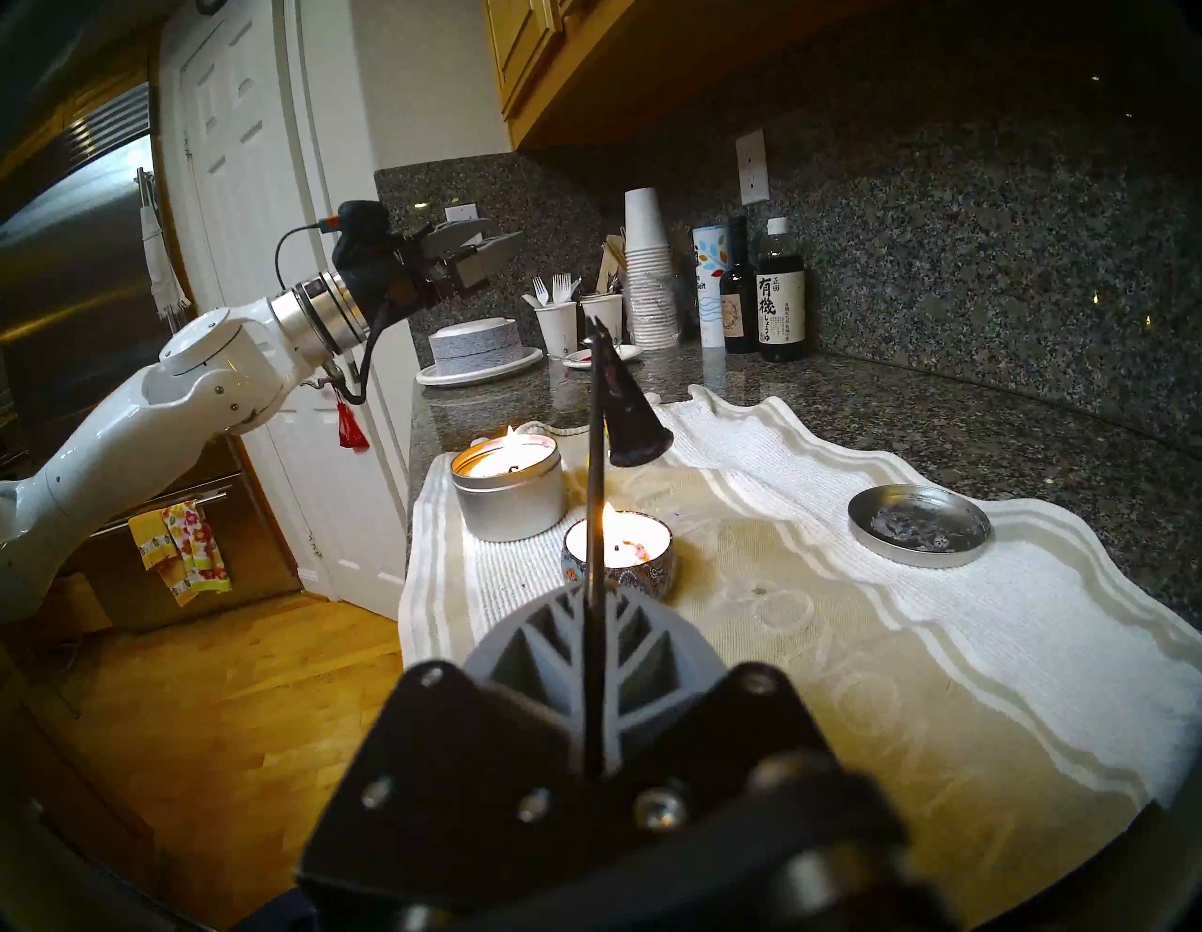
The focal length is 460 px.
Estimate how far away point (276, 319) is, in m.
0.361
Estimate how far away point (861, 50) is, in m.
0.442
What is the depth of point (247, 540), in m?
1.664
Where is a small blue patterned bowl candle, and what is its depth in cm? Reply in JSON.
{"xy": [649, 535], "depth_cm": 25.7}
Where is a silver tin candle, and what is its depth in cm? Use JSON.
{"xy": [507, 480], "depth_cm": 30.0}
